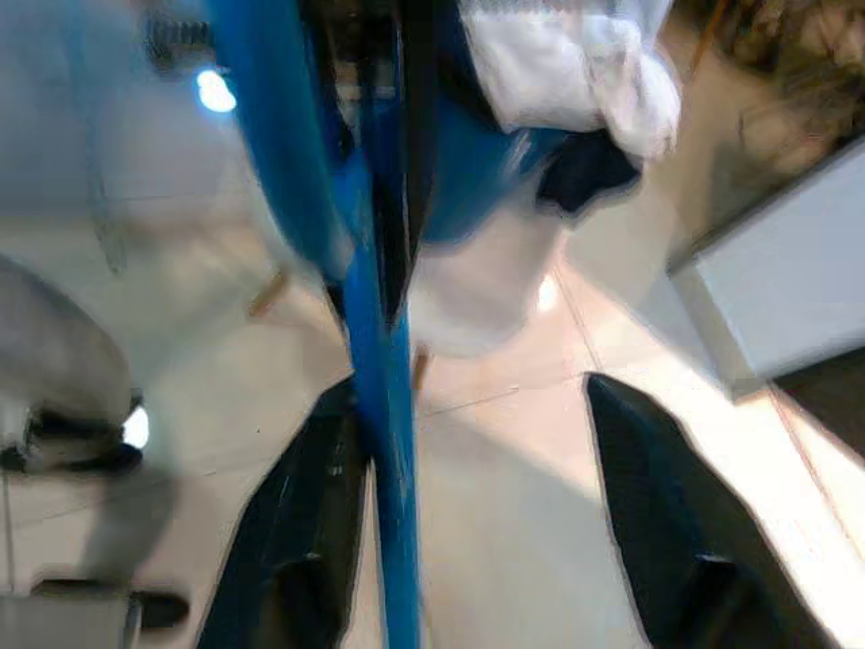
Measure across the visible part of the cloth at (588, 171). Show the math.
True size ≈ 8.2 cm
Endpoints: (554, 204), (617, 146)
Size in pixels = √((617 - 554)² + (204 - 146)²) = 86 px
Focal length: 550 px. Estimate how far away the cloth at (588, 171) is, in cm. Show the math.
Distance from the camera = focal length × true size / size in pixels = 550 × 8.2 / 86 = 52.4 cm
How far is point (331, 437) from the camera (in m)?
0.086
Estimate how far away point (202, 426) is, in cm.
92.3
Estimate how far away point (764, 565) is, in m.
0.067
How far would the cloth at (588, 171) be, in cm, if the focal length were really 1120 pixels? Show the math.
Distance from the camera = focal length × true size / size in pixels = 1120 × 8.2 / 86 = 106.8 cm
